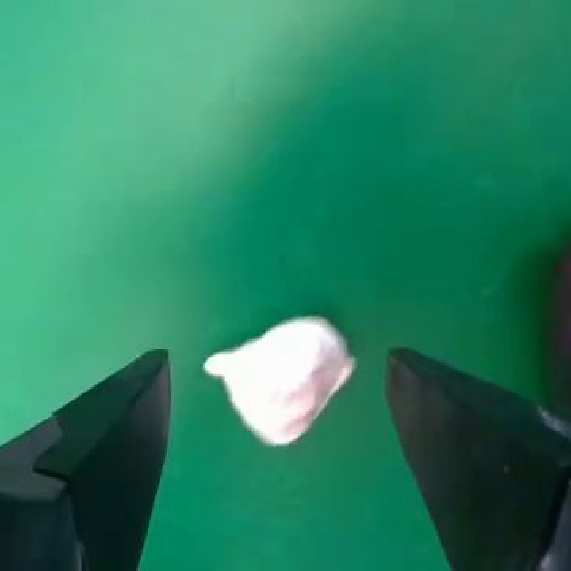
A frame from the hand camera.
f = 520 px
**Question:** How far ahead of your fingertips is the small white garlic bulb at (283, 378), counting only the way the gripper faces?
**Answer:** around 0.8 inches

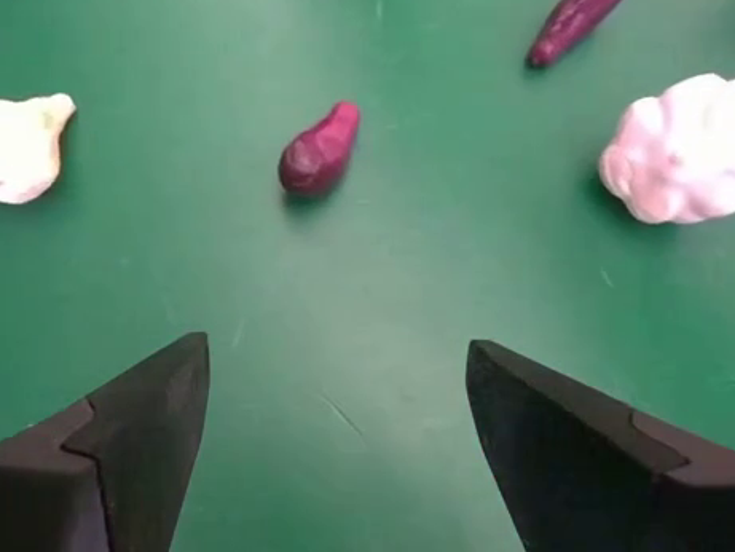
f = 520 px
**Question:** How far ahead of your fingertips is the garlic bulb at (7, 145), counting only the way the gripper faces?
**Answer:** around 4.7 inches

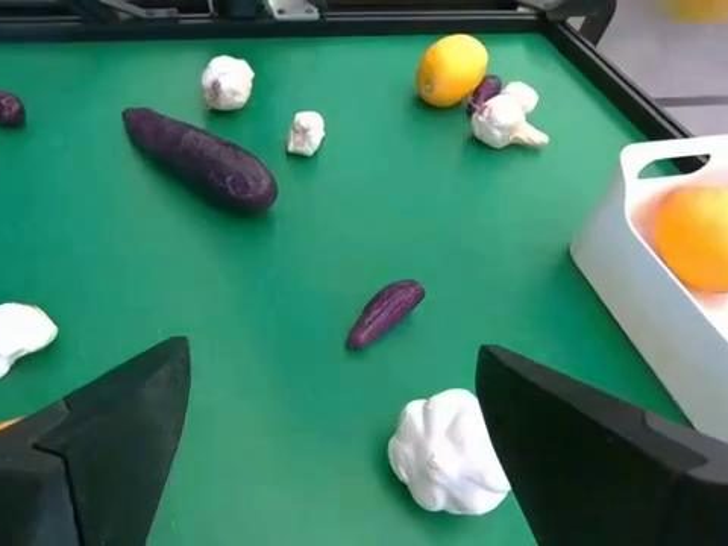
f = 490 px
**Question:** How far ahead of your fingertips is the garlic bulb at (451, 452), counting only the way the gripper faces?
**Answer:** around 3.1 inches

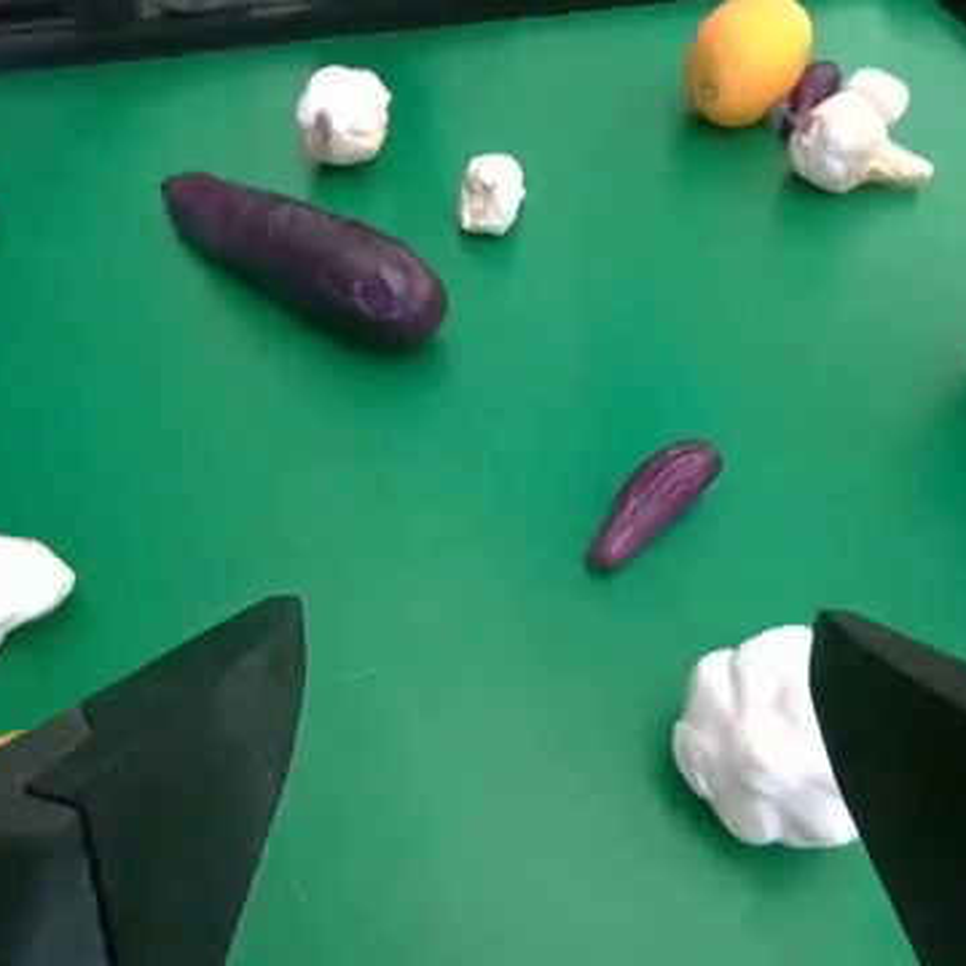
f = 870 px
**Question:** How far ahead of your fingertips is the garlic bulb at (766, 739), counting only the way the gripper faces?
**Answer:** around 3.3 inches

